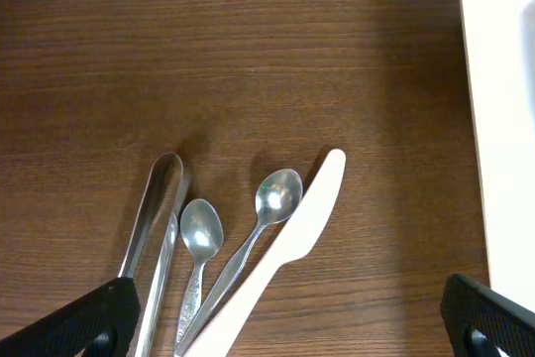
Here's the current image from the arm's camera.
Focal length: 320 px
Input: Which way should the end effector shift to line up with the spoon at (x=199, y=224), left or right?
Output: It's left for the spoon at (x=199, y=224).
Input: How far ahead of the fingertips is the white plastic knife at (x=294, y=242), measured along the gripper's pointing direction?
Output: The white plastic knife at (x=294, y=242) is 10 centimetres ahead.
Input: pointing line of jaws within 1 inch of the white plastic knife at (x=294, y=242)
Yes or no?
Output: No
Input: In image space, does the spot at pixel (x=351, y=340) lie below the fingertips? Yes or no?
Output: Yes.
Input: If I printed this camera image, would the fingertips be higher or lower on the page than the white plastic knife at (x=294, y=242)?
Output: In the camera image, the fingertips appear lower than the white plastic knife at (x=294, y=242).
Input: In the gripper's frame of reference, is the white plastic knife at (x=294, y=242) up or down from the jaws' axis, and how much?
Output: The TCP, moving up or down in the gripper frame to center on the white plastic knife at (x=294, y=242), needs to go 6 centimetres down.
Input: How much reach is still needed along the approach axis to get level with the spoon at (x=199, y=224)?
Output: 9 centimetres forward.
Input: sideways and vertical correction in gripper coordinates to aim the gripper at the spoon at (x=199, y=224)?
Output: To center the spoon at (x=199, y=224) on the tool axis, the gripper moves 6 centimetres left and 4 centimetres down.
